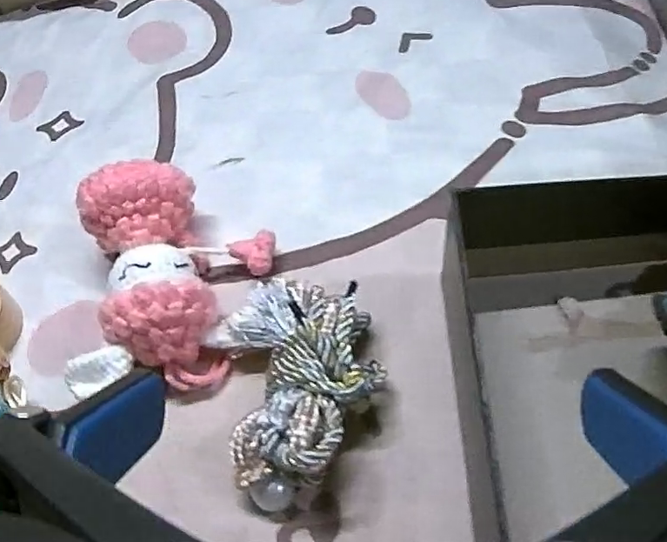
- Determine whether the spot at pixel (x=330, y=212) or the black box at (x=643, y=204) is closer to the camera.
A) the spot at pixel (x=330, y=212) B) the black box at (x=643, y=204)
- B
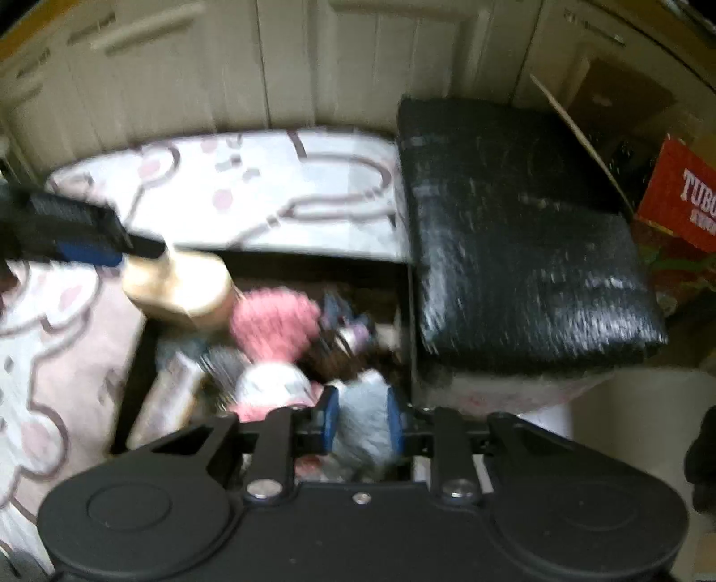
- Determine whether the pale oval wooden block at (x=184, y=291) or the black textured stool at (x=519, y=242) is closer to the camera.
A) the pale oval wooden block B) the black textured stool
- A
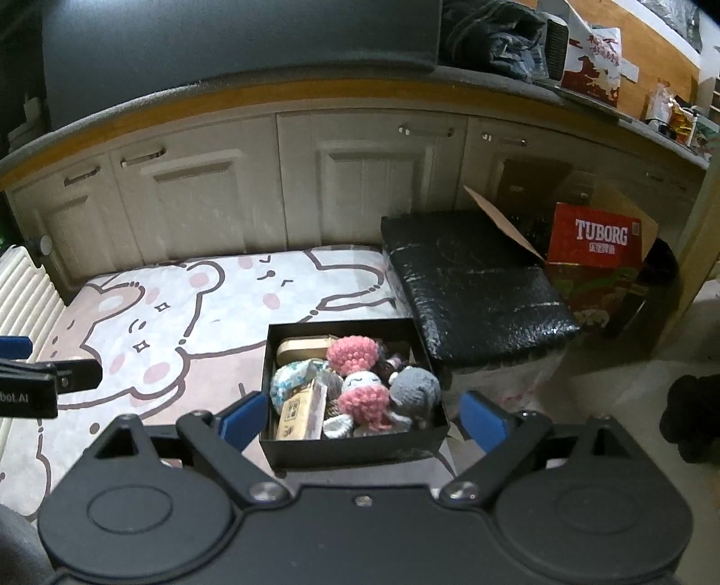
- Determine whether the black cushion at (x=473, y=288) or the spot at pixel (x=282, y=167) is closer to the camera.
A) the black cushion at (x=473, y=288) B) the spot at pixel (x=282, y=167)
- A
